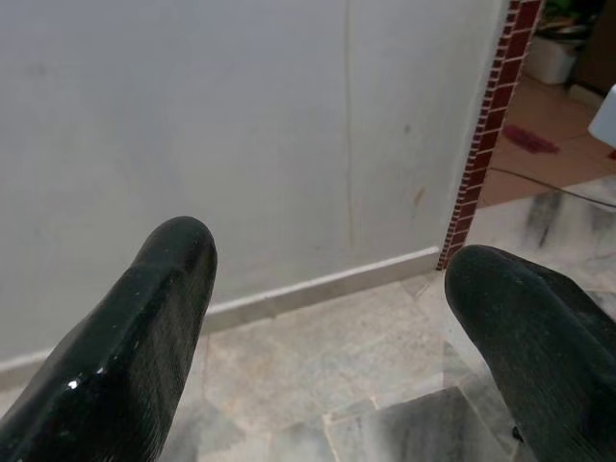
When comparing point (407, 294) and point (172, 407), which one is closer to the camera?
point (172, 407)

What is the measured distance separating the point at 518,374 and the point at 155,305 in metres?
0.070

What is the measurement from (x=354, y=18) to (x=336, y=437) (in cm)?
81.6

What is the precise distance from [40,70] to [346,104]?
0.491 meters

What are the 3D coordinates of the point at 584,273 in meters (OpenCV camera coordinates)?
(0.795, 0.119, 1.118)

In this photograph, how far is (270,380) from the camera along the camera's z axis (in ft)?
3.025

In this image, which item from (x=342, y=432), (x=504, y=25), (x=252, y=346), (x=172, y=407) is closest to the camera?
(x=172, y=407)

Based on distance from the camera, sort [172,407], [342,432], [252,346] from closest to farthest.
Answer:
[172,407]
[342,432]
[252,346]

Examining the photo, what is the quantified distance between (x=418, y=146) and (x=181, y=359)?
850mm

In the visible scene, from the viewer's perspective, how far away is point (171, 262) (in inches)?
3.00

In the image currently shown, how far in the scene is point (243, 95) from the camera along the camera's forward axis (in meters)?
0.665

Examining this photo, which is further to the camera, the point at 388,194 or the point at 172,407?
the point at 388,194

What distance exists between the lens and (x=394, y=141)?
83.2 centimetres

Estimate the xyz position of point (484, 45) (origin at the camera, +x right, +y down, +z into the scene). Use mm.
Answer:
(338, -362, 746)

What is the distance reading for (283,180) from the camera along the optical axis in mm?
806

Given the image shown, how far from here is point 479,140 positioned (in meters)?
0.863

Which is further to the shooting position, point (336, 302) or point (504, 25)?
point (336, 302)

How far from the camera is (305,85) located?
2.252 ft

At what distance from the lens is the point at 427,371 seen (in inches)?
36.48

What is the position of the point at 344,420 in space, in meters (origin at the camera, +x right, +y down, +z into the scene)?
(0.076, 0.413, 0.857)

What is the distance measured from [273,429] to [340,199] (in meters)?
0.525

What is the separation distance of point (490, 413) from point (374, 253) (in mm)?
451

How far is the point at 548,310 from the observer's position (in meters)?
0.069
